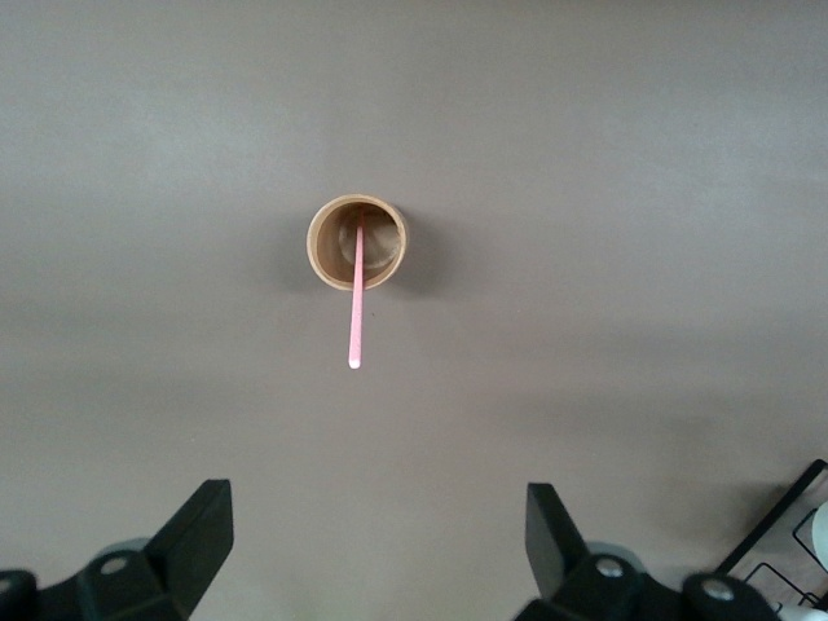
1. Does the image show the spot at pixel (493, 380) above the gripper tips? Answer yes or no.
yes
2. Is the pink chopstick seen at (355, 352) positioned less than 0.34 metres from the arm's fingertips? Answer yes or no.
yes
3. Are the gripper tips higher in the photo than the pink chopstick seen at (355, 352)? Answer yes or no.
no
